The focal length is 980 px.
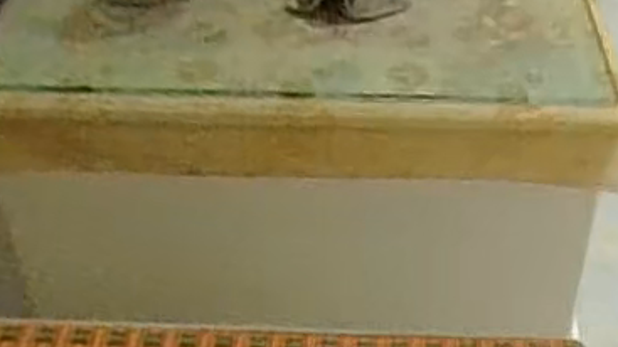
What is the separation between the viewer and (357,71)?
116.6 centimetres

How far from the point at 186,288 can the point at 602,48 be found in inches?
25.15

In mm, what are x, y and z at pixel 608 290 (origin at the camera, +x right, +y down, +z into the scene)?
(488, 190, 1545)

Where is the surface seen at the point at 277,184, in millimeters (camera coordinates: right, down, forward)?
(-43, 15, 1354)

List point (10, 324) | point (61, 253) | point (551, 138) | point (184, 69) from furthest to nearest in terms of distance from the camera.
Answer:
point (61, 253)
point (184, 69)
point (551, 138)
point (10, 324)

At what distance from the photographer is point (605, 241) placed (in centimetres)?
164.1

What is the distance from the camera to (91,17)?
4.168 feet

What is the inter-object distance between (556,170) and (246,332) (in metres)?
0.426

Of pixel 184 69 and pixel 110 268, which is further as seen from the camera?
pixel 110 268

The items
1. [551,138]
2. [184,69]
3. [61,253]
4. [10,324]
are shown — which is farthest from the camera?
[61,253]

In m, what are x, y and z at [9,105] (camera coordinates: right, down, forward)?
(-0.324, -0.073, 1.123)

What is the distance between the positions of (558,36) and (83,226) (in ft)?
2.145

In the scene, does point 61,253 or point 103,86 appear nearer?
point 103,86

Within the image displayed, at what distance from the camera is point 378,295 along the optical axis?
1356mm

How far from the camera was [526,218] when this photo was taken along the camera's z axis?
4.300ft

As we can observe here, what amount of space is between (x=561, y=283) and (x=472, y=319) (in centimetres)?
13.6

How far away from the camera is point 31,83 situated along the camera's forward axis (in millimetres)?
1142

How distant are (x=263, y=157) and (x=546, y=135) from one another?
319 millimetres

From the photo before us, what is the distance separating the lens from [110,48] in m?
1.222

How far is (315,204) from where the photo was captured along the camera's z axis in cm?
136.3

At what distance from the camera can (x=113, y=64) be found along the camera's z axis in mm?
1192

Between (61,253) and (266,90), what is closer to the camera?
(266,90)

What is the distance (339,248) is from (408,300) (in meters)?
0.121
